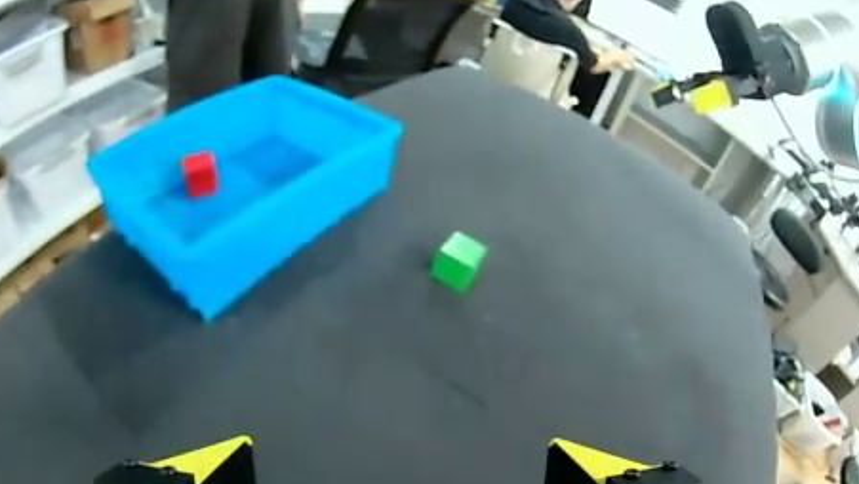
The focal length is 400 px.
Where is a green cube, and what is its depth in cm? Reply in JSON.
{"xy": [461, 258], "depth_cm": 30.3}
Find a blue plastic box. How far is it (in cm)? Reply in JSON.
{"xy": [303, 155], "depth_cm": 39.6}
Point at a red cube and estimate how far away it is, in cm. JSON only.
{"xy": [199, 164], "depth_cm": 31.1}
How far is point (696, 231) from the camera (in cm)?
51.4
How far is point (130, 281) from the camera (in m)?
0.260
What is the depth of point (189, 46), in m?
0.806
